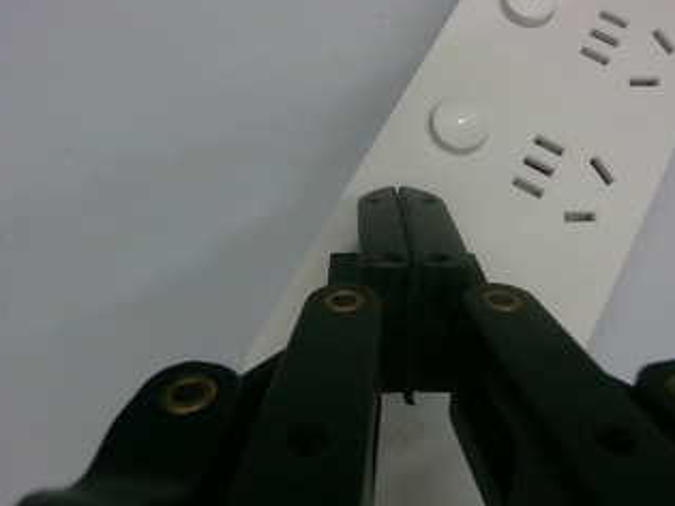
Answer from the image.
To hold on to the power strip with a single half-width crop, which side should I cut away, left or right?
Left
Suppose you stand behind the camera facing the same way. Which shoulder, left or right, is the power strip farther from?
Left
